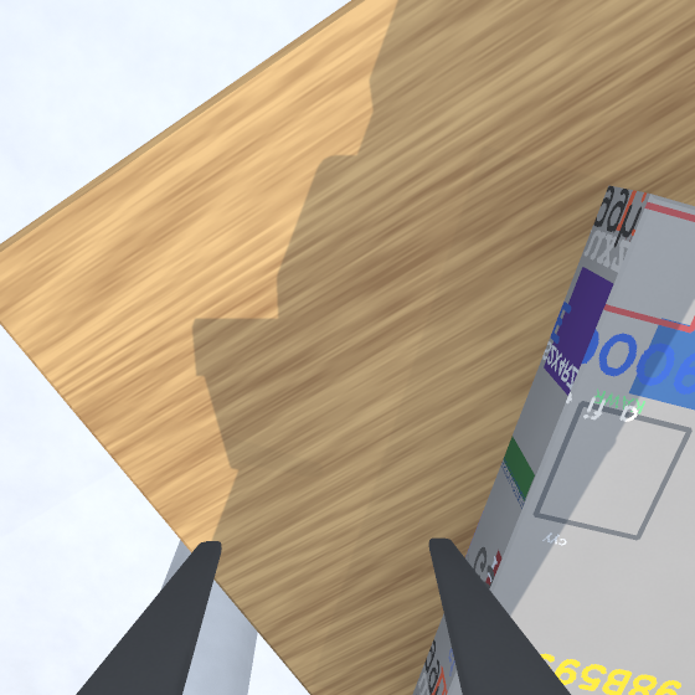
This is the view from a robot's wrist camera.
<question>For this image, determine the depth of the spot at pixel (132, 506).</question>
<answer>It's roughly 930 millimeters from the lens.</answer>
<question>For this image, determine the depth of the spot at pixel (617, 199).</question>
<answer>It's roughly 157 millimeters from the lens.</answer>
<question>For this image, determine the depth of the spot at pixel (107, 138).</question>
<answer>It's roughly 766 millimeters from the lens.</answer>
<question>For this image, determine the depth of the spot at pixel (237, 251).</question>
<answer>It's roughly 168 millimeters from the lens.</answer>
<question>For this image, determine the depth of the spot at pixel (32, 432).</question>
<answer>It's roughly 890 millimeters from the lens.</answer>
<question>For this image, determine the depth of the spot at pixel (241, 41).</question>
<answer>It's roughly 734 millimeters from the lens.</answer>
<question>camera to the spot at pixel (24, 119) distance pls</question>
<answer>Maybe 758 millimeters.</answer>
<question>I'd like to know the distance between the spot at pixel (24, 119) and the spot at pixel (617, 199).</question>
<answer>approx 787 millimeters</answer>
